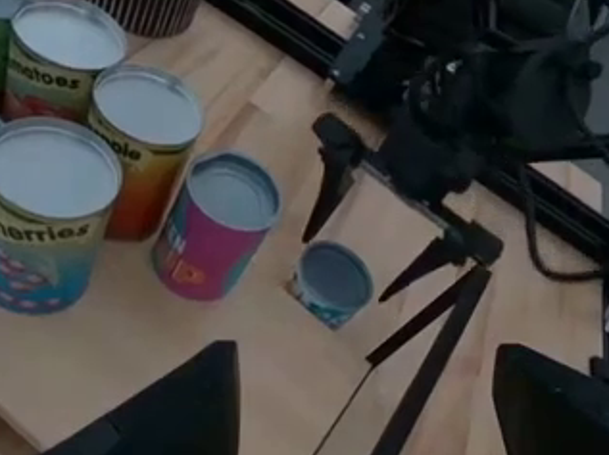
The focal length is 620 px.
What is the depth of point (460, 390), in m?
0.562
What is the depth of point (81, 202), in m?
0.314
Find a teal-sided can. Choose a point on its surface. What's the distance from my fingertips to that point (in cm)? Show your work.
Where the fingertips would meet: at (379, 378), depth ≈ 11.0 cm
Teal-sided can: at (50, 192), depth ≈ 30.9 cm
Ahead = object depth - fingertip depth = 30.9 - 11.0 = 19.9 cm
Right of the fingertips ≈ -14.5 cm
Down from the fingertips ≈ -5.7 cm
Total distance = sqrt(ahead^2 + right^2 + down^2) = sqrt(19.9^2 + (-14.5)^2 + (-5.7)^2) = 25.3 cm
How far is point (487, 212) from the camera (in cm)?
75.0
